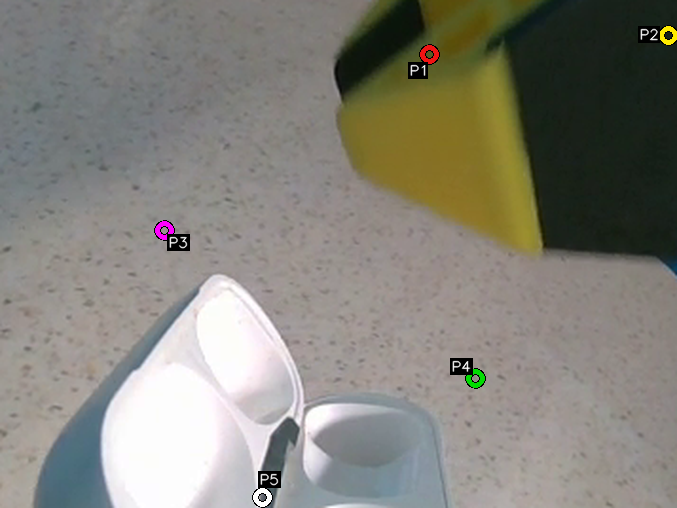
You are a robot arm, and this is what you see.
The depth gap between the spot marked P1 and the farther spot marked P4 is 11 in.
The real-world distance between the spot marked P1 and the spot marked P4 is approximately 12 in.
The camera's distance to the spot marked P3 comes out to 14 in.
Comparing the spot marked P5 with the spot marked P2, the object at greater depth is the spot marked P2.
